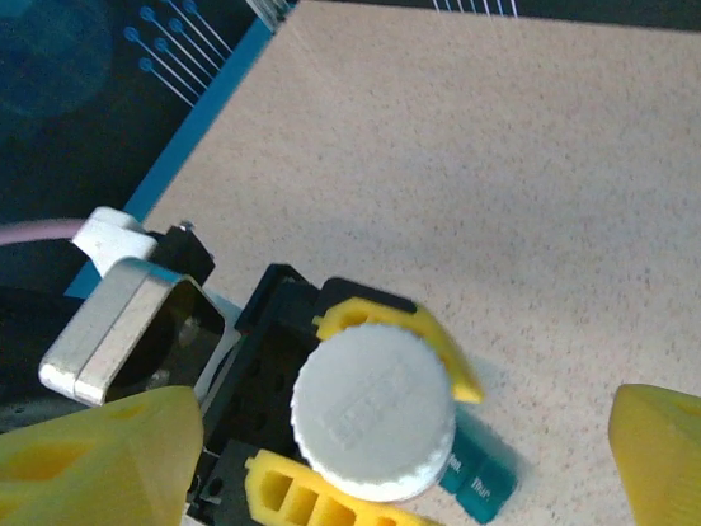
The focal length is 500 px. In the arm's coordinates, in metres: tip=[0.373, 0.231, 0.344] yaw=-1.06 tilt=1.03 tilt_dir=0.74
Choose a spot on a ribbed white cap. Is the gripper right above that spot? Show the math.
Ribbed white cap: at (370, 412)
Going straight down, the gripper lands at: (449, 431)
Gap right in the picture ≈ -0.018 m
Gap up in the picture ≈ 0.004 m
Picture right, in the arm's axes = (cos(yaw), sin(yaw)) = (cos(-1.06), sin(-1.06)) = (0.489, -0.872)
Picture up, in the arm's axes = (-sin(yaw), cos(yaw)) = (0.872, 0.489)
Move = gap right * picture right + gap up * picture up = -0.018 * (0.489, -0.872) + 0.004 * (0.872, 0.489) = (-0.005, 0.018) m
Goal = tip + move = (0.373, 0.231) + (-0.005, 0.018) = (0.368, 0.249) m
Length of the move = sqrt((-0.005)^2 + 0.018^2) = 0.019 m
Lined up (within 0.02 m)? 0.019 < 0.02, so yes
